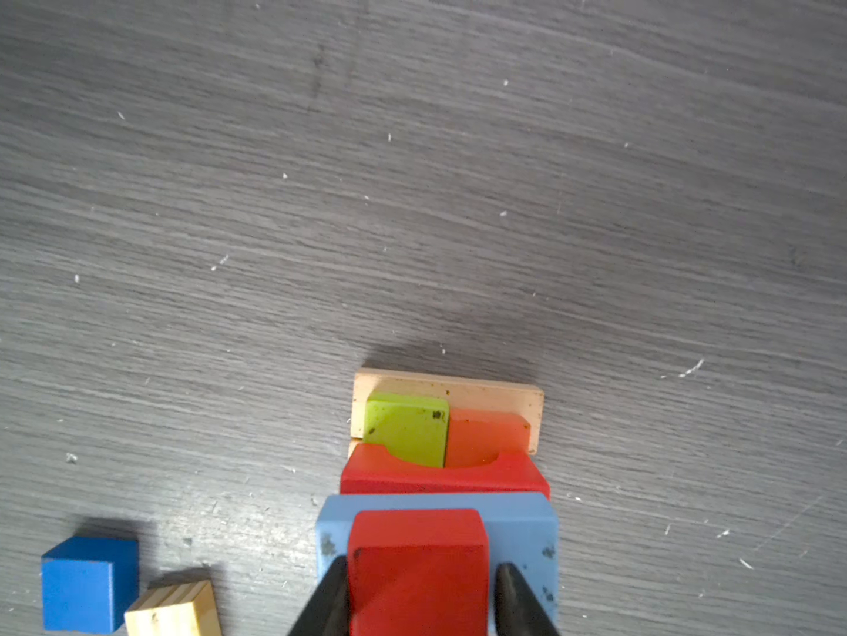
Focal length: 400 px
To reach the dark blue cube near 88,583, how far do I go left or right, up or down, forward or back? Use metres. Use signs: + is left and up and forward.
+0.140, -0.063, +0.044
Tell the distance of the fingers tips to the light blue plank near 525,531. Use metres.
0.025
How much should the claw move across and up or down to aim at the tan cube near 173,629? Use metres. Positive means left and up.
+0.108, -0.083
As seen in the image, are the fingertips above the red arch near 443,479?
no
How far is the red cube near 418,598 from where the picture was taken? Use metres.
0.081
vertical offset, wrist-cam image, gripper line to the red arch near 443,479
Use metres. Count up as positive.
+0.004
